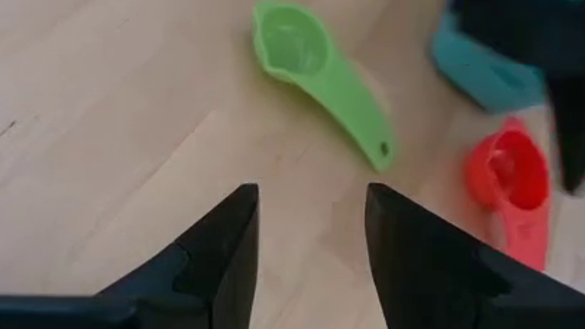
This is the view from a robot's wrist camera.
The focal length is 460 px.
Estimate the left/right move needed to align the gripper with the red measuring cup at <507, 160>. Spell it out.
Right: seventeen centimetres
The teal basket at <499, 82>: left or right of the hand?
Right
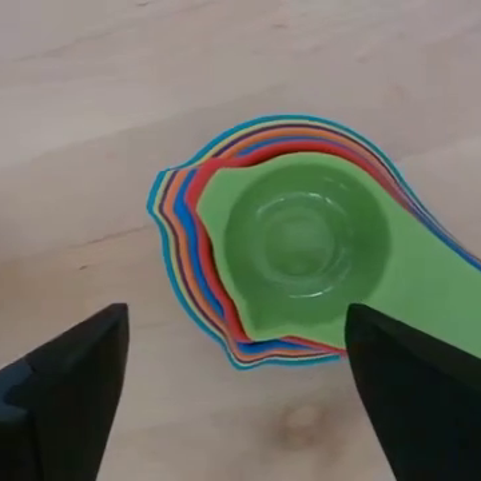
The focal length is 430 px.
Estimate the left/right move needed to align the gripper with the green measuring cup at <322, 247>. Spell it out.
Right: three centimetres
